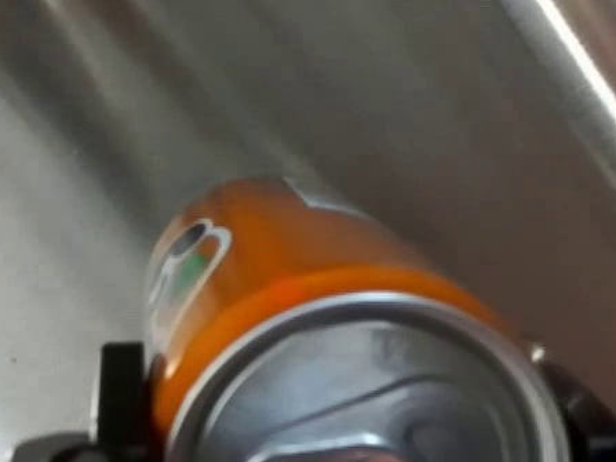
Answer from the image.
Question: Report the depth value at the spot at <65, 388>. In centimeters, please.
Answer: 24.2

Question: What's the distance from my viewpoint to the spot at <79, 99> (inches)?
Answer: 9.3

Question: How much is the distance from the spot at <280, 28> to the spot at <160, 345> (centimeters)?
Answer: 10.7

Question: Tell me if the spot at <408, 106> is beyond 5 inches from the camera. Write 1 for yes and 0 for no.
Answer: 1

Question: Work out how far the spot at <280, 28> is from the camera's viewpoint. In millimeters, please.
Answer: 242

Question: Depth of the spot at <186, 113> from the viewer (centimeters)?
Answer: 24.1

